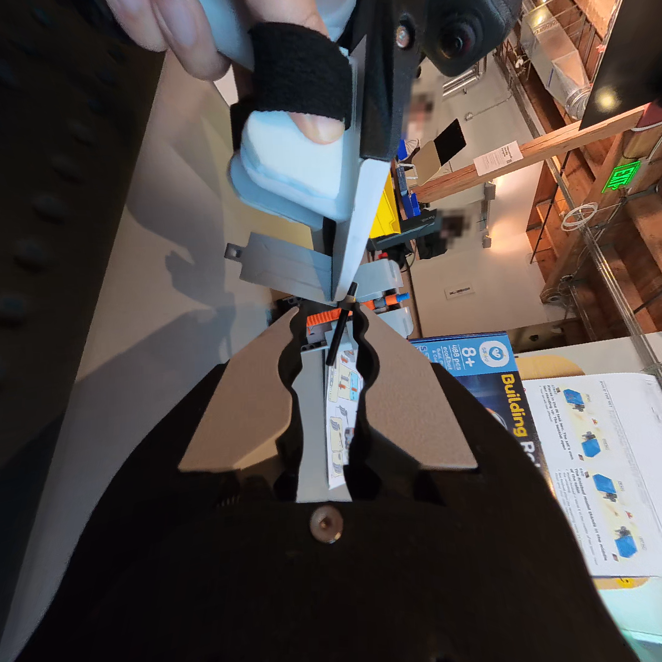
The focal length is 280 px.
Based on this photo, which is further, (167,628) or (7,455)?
(7,455)

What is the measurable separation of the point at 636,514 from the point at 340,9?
676 mm

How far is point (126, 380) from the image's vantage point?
135mm

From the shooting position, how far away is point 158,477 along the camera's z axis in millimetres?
62

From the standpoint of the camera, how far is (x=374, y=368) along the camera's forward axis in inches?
3.69

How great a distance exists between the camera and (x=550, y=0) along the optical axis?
3813 millimetres

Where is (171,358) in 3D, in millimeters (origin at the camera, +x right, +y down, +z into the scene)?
(-91, 16, 159)

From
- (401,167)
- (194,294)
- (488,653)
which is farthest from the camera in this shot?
(401,167)

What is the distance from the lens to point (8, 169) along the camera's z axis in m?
0.097

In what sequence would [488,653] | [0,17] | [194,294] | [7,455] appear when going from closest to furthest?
[488,653], [7,455], [0,17], [194,294]

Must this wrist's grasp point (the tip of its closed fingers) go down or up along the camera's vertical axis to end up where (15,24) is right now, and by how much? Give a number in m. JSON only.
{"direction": "up", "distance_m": 0.107}

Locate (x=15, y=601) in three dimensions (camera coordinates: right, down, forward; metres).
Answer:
(-0.103, 0.088, 0.091)

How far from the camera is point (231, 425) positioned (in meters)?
0.073

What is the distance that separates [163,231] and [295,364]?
13.4cm

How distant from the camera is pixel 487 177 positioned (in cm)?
317.7

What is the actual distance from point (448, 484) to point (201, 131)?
28.7 cm

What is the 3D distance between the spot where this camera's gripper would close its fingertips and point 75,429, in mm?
123

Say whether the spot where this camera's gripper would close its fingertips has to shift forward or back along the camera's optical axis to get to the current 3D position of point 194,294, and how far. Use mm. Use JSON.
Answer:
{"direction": "forward", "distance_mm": 30}

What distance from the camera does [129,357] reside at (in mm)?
139

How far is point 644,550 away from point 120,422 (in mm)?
670

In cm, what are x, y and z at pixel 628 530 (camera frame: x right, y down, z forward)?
(43.8, 29.4, 40.9)

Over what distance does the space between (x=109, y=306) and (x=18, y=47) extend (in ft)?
0.338

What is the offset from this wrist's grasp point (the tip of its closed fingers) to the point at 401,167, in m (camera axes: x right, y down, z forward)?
(0.579, -1.316, 2.109)

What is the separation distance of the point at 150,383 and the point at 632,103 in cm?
422.9

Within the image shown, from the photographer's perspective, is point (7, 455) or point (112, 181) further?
point (112, 181)

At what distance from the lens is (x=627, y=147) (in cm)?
293.3
